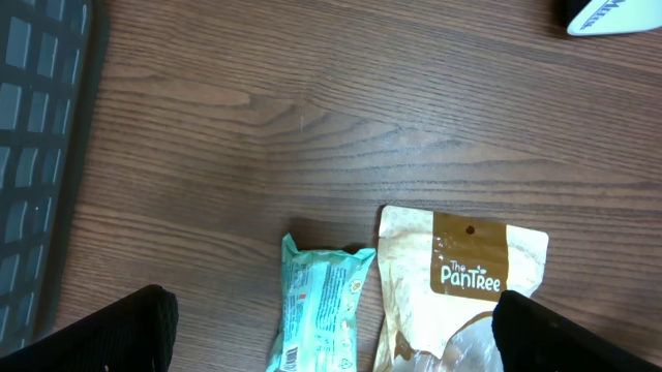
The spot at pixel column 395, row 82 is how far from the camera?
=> 28.9 centimetres
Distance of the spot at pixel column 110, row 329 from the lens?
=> 7.1 centimetres
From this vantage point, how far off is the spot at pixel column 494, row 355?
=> 28.5 centimetres
